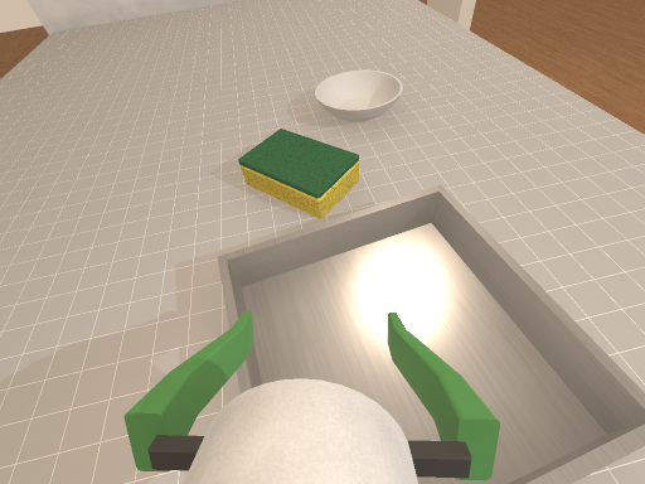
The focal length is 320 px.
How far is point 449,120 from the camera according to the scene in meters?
0.362

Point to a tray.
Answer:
(456, 313)

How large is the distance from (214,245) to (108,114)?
1.107 ft

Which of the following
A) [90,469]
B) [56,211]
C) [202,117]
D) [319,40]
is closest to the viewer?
[90,469]

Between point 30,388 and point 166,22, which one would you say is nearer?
point 30,388

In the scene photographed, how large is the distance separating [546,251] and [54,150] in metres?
0.544

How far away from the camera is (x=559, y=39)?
6.683 feet

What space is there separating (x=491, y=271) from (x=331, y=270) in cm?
10.8

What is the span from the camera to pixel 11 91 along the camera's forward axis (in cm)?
54.8

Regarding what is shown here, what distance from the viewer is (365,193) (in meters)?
0.295

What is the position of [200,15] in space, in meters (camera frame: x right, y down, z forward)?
(-0.287, -0.534, 0.751)

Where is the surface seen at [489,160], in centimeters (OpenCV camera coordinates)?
(16.2, -7.9, 30.9)

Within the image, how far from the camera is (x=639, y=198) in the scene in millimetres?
261

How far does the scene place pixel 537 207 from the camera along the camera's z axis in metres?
0.265

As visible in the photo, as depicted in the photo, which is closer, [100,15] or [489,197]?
[489,197]

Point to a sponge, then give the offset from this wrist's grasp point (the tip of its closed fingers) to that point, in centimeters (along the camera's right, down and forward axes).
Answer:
(301, 172), offset (-1.6, -10.6, 10.7)

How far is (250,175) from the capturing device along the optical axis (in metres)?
0.302

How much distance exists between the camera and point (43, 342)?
0.741 feet

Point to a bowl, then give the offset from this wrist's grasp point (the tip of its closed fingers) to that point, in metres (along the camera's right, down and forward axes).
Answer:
(358, 95), offset (0.048, -0.233, 0.240)

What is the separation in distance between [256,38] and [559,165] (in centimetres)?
56.5
